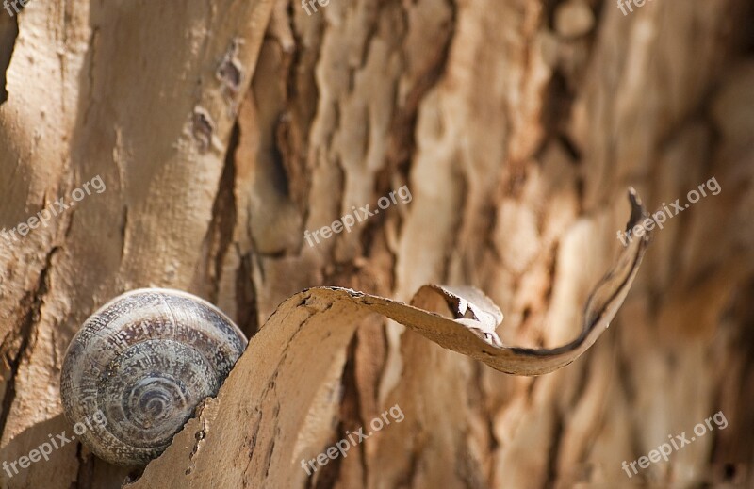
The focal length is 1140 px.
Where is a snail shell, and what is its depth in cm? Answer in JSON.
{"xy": [145, 371], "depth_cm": 16.8}
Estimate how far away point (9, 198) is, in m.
0.179
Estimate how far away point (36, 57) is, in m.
0.179
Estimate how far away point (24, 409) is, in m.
0.175
